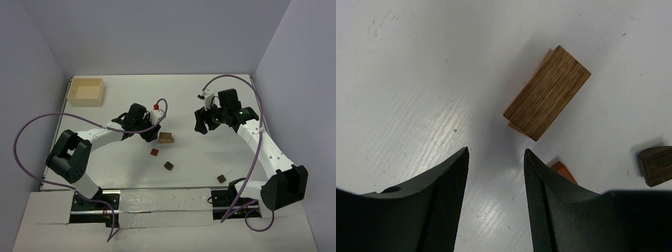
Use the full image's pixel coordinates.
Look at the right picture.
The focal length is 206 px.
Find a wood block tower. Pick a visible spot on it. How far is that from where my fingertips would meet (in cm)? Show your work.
Where the fingertips would meet: pixel (495, 151), depth ≈ 14.9 cm
Wood block tower: pixel (547, 100), depth ≈ 13.6 cm
Forward = object depth - fingertip depth = 13.6 - 14.9 = -1.3 cm
Right of the fingertips ≈ 3.5 cm
Down from the fingertips ≈ -3.5 cm
Total distance = sqrt(forward^2 + right^2 + down^2) = sqrt((-1.3)^2 + 3.5^2 + (-3.5)^2) = 5.1 cm
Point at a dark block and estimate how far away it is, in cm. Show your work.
Location: (656, 165)
Edge pixels: (654, 147), (654, 186)
Size in pixels = 186 - 147 = 39 px
True size ≈ 3.7 cm
Depth = focal length * true size / size in pixels = 206 * 3.7 / 39 = 19.5 cm
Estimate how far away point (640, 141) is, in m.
0.204
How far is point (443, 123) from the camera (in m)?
0.192
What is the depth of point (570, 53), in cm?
19.1
